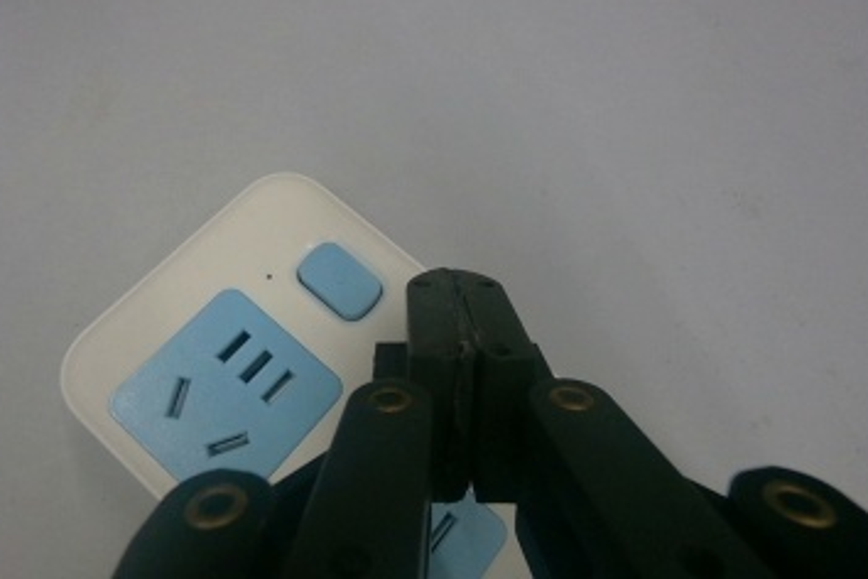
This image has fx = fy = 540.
1. If the power strip were slid straight up to the top edge of the photo, would it still be in the right half?
Options: no | yes
no
2. Would the power strip be in the half of this photo touching the neighbouring image if the neighbour went on the left?
Options: yes | no
yes
